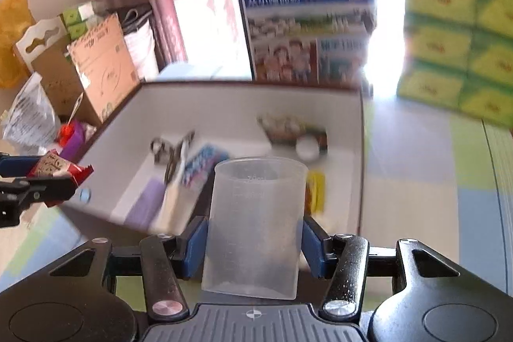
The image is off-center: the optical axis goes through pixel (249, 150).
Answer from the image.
If the camera's axes are x right, y down, z forward, what are the coordinates of the frosted cup relative to the camera, in centimetres?
[0.2, 2.2, 12.0]
